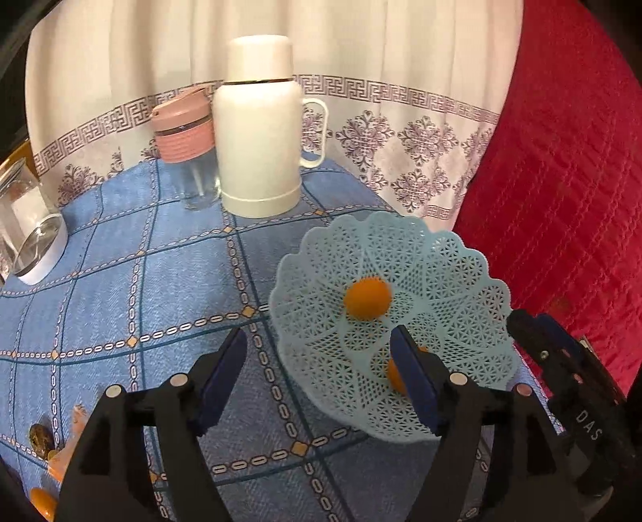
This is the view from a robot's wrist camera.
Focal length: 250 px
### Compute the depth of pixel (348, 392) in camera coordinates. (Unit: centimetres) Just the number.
15.8

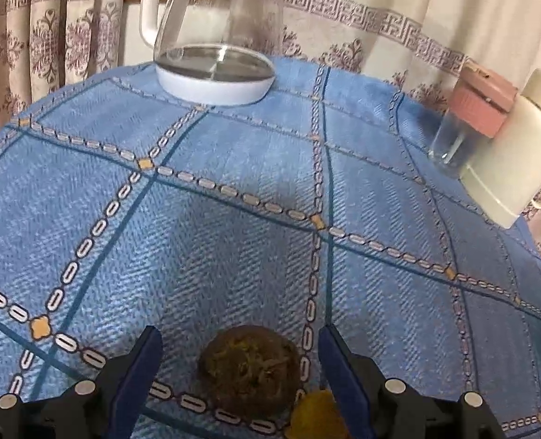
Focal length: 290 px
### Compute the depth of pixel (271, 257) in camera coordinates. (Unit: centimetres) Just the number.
16.3

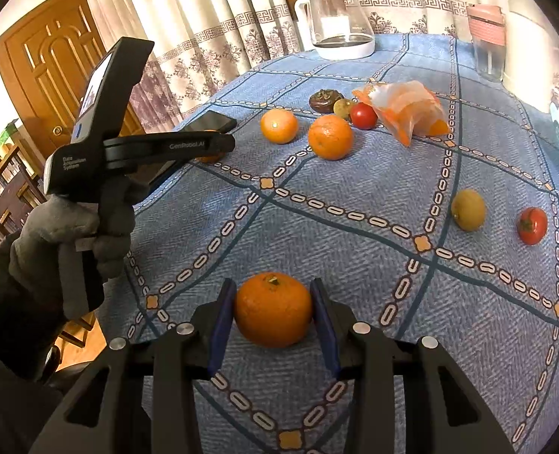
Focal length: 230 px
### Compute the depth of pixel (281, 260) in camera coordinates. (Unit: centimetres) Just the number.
14.6

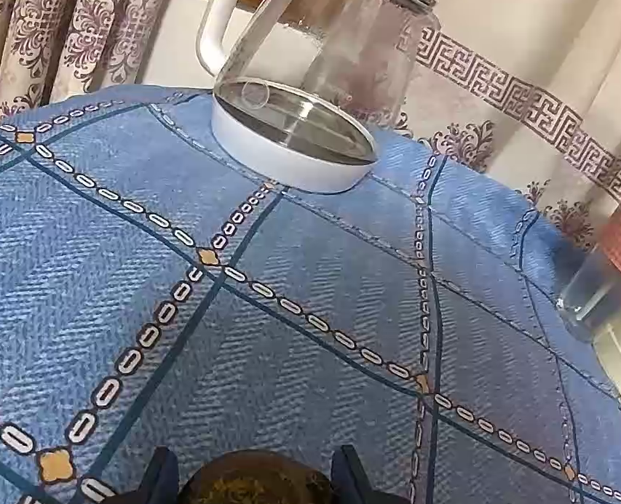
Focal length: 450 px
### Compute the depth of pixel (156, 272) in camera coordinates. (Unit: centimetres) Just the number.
19.1

